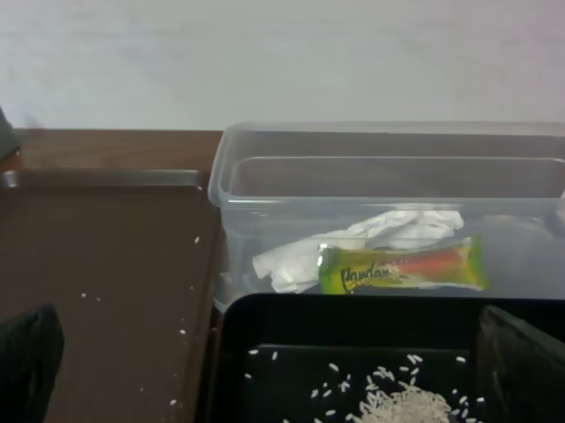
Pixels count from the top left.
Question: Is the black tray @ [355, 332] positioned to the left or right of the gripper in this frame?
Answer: right

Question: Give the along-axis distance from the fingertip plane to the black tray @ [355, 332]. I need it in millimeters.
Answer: 148 millimeters

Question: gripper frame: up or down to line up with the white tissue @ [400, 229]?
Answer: down

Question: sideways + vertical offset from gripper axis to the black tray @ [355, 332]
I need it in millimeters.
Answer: right by 64 millimeters, down by 136 millimeters

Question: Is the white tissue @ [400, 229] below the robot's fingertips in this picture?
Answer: no

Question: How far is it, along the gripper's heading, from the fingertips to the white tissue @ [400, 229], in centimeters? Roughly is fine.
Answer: 18 centimeters

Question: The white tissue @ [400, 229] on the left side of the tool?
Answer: no

